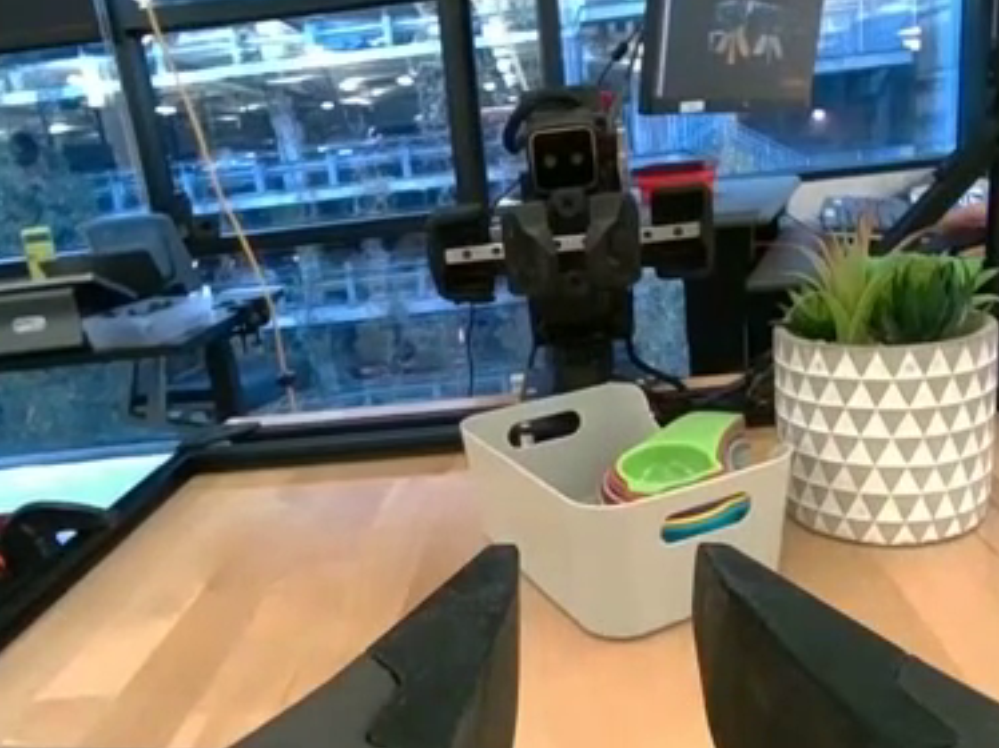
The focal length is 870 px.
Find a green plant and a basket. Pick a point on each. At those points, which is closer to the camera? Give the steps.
Green plant: pixel (904, 297), depth: about 50.4 cm
Basket: pixel (607, 565), depth: about 44.4 cm
Depths: 44.4 < 50.4
Answer: basket
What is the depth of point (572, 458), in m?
0.616
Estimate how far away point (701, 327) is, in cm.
110.9
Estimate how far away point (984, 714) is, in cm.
6.4
